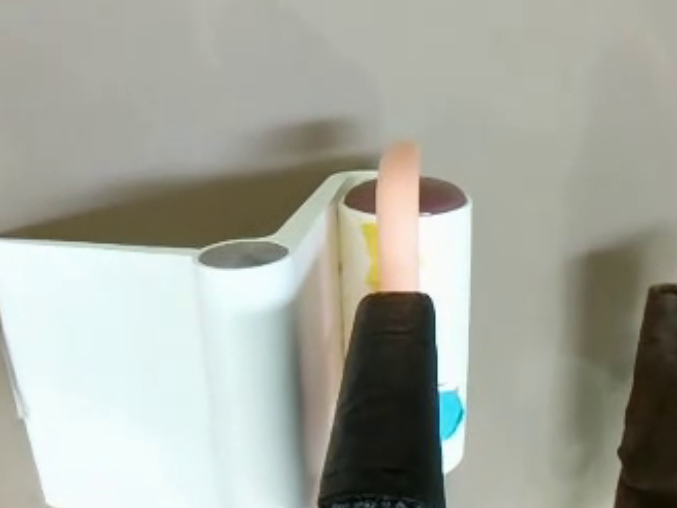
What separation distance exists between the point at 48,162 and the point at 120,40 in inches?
1.79

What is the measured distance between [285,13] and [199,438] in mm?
145

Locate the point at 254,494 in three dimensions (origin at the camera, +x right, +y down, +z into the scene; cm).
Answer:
(-2.2, 6.4, 19.2)

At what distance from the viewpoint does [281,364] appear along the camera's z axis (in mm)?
182

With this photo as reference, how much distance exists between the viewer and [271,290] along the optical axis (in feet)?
0.57

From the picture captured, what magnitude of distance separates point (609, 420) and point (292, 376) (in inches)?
10.55

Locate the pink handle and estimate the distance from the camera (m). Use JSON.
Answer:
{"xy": [401, 209], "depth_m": 0.201}

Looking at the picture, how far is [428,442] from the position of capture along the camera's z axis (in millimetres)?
126

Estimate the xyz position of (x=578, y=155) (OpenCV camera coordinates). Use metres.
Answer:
(0.109, -0.046, 0.328)

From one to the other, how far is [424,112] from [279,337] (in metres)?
0.14

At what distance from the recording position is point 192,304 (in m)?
0.20

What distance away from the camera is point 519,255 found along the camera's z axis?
326 millimetres

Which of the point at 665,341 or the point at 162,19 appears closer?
the point at 162,19

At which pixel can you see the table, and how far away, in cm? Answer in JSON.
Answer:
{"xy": [75, 38], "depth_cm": 22.2}

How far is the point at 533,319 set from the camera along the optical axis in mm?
340

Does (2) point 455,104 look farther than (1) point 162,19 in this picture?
Yes

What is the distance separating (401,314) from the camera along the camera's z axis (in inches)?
6.90

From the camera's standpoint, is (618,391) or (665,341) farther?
(618,391)

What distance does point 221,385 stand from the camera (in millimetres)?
183
